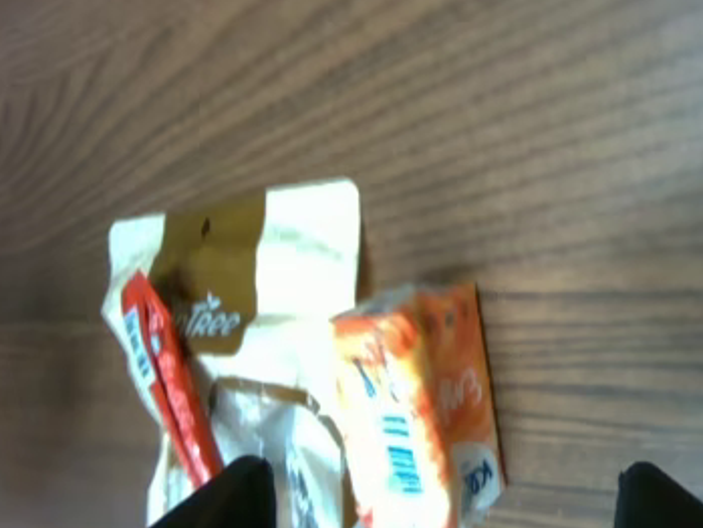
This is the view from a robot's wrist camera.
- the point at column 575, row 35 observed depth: 0.178 meters
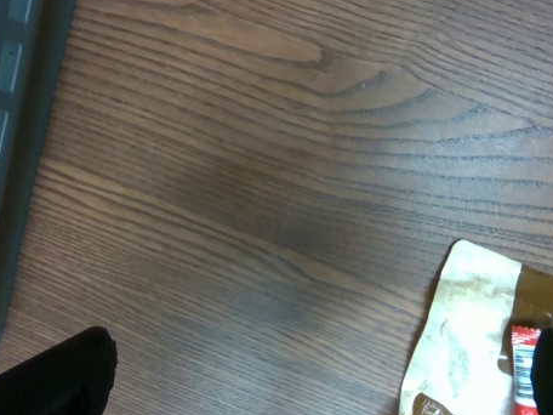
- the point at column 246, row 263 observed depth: 0.261 meters
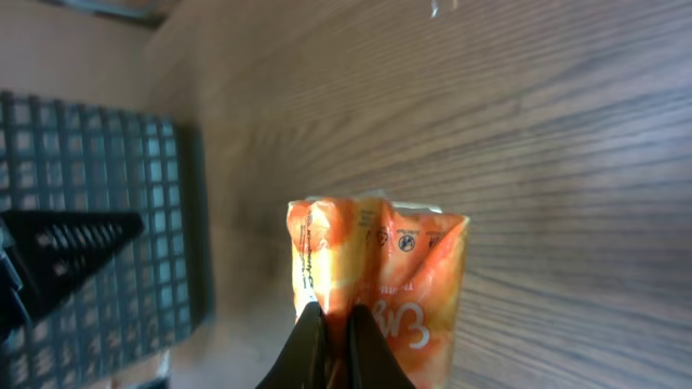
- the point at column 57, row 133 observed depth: 0.412 meters
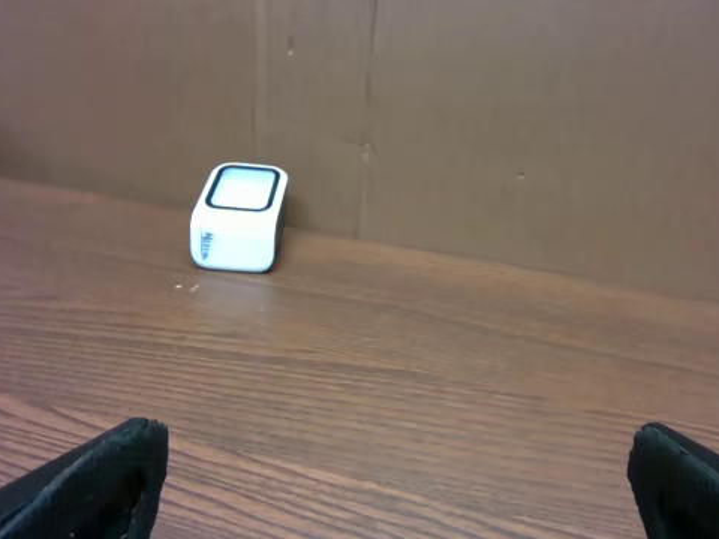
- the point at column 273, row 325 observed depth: 0.458 meters
